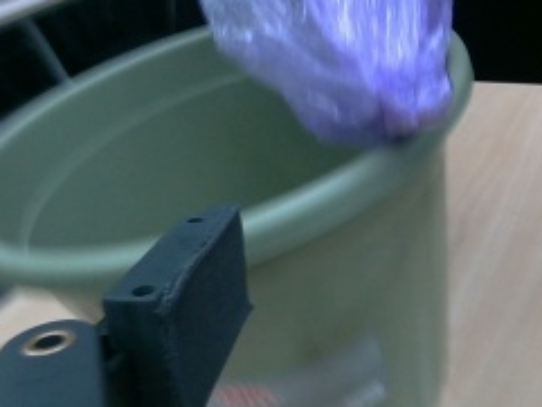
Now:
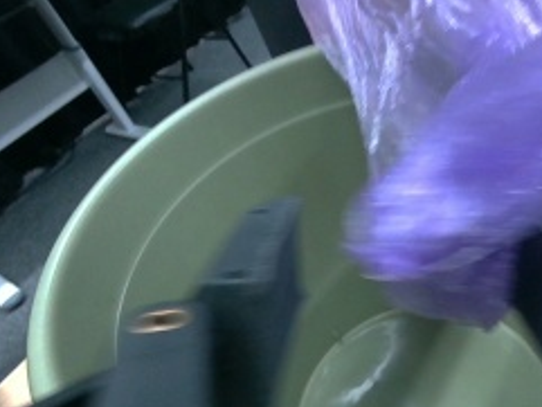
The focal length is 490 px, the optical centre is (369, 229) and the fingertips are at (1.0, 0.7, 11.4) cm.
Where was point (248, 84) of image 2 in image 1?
[150, 61]
